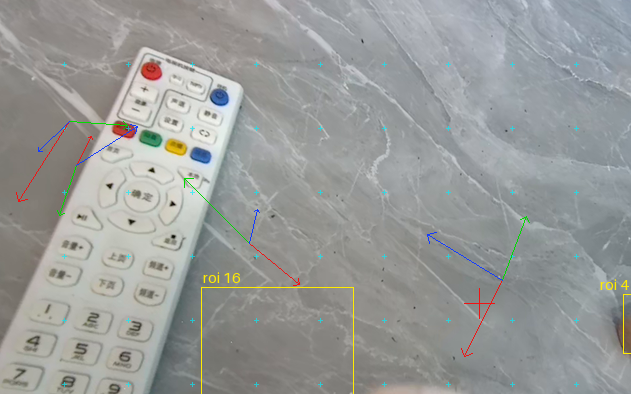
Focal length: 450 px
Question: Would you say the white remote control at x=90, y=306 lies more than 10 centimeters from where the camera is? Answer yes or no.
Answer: yes

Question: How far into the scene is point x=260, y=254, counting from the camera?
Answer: The image puts point x=260, y=254 at a depth of 23.2 centimeters.

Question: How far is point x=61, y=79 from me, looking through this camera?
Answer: The camera is separated from point x=61, y=79 by 24.1 centimeters.

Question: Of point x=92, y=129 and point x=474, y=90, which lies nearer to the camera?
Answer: Of the two, point x=92, y=129 and point x=474, y=90, the one nearest the camera is point x=92, y=129.

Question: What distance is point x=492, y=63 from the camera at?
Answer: The distance between the lens and point x=492, y=63 is 33.5 centimeters.

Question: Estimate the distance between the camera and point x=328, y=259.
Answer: The image puts point x=328, y=259 at a depth of 23.9 centimeters.

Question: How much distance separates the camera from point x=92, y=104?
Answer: Point x=92, y=104 has a depth from the camera of 24.0 centimeters.

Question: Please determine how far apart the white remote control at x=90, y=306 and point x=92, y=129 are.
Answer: The estimated distance from point x=92, y=129 to the white remote control at x=90, y=306 is 8.5 centimeters.

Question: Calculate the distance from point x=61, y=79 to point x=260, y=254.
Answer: The Euclidean distance from point x=61, y=79 to point x=260, y=254 measures 11.7 centimeters.

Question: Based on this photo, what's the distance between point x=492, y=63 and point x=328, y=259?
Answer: In the real scene, point x=492, y=63 and point x=328, y=259 are separated by 20.3 centimeters, point to point.

